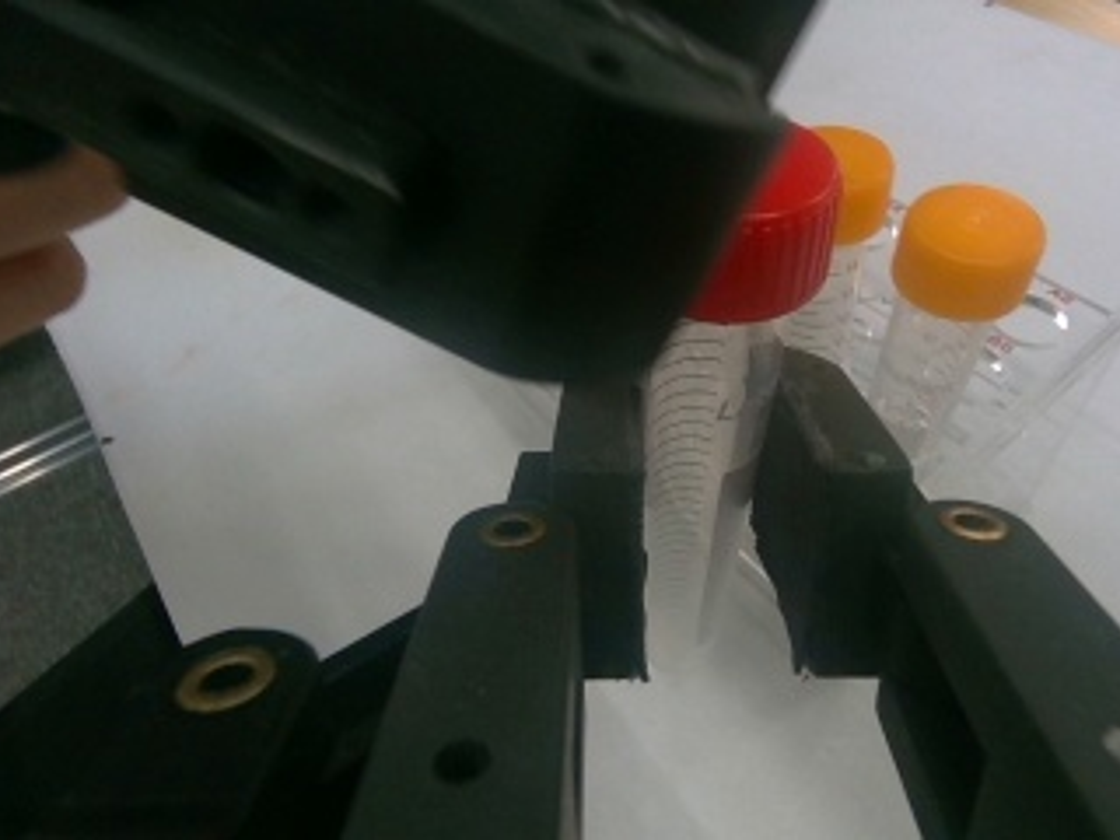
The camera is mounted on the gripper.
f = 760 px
To pick up the orange cap located at <971, 243>, how wide is it across?
2.0cm
Length of the straight line joining the red cap located at <806, 173> and the orange cap located at <971, 243>?
5.9cm
Do you think the red cap located at <806, 173> or the orange cap located at <971, 243> is closer to the camera?
The red cap
